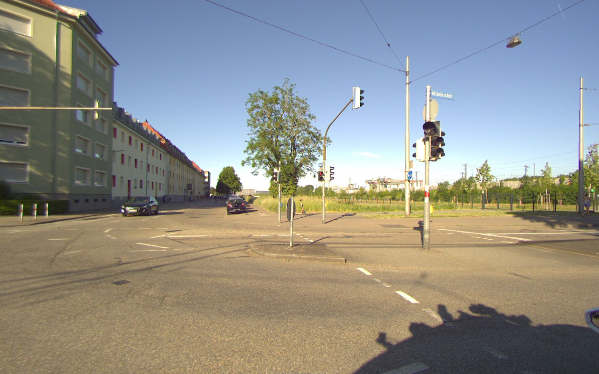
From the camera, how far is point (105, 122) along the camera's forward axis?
35433 mm

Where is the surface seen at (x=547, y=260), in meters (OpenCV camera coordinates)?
(5.33, 1.49, 6.65)

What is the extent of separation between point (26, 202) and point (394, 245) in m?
26.9

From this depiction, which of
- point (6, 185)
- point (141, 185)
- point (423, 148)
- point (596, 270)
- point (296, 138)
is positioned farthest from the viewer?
point (141, 185)

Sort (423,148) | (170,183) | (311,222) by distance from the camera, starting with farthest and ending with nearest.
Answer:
(170,183) > (311,222) > (423,148)

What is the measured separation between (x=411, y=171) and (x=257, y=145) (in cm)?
2147

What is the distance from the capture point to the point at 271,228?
11970 millimetres

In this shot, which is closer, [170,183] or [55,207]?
[55,207]

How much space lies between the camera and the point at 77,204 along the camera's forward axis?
2916cm

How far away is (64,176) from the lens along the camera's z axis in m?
27.2

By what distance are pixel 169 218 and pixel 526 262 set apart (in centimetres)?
1642

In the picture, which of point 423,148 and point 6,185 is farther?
point 6,185

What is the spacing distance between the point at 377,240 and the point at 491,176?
3452cm

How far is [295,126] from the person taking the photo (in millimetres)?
38153

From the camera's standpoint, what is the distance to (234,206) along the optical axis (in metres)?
27.3

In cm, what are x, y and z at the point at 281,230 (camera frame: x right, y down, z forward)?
(-77, 148, 1140)

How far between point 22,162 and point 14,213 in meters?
8.59

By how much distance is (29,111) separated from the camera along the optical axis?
83.5 feet

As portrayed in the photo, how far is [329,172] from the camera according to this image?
686 inches

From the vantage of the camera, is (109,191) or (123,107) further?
(123,107)

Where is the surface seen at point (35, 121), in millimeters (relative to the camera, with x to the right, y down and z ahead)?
(-22292, -5450, 25724)

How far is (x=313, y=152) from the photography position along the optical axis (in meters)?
43.5

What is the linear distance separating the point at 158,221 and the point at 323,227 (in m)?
7.78
